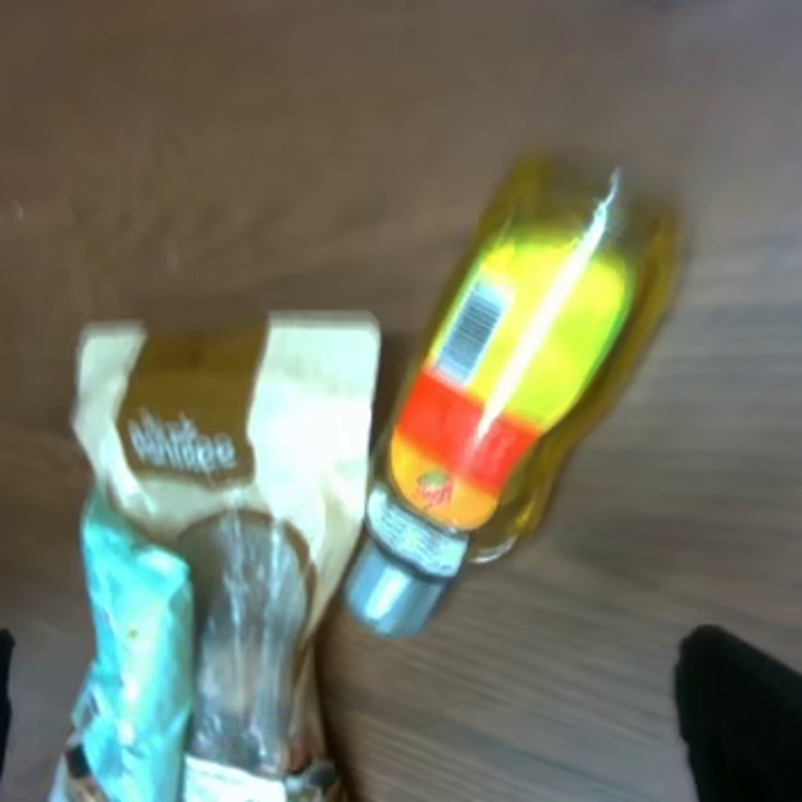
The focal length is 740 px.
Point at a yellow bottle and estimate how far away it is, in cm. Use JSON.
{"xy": [559, 292], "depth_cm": 21.4}
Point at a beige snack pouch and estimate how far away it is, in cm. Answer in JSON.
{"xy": [224, 413], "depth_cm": 27.2}
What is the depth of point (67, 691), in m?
0.371
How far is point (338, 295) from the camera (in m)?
0.304
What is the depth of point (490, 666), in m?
0.264
